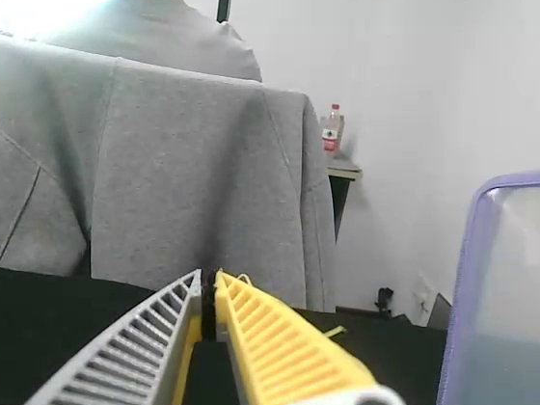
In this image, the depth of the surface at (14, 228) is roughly 0.489 meters.
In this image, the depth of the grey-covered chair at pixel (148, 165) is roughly 0.485 meters.
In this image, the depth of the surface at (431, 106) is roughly 1.634 meters.
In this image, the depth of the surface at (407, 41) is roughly 1.769 meters.
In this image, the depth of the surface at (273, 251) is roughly 0.512 meters.
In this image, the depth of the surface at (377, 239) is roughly 1.865 meters.
